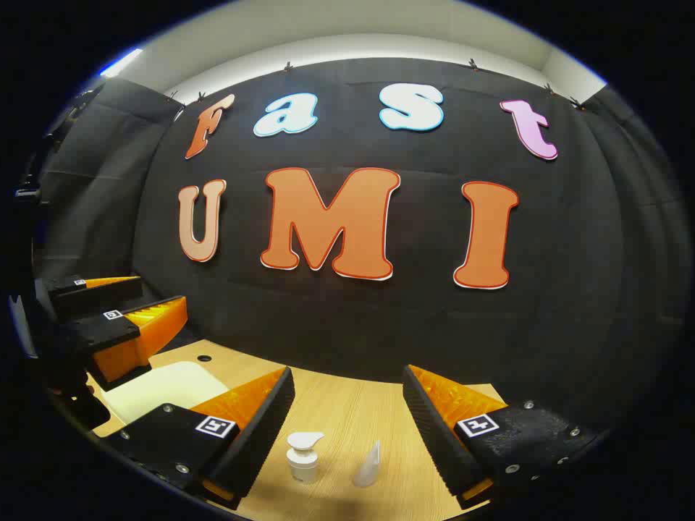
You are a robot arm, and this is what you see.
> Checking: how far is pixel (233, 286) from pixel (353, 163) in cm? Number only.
53.9
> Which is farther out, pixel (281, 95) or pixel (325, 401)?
pixel (281, 95)
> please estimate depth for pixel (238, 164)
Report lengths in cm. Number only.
63.0
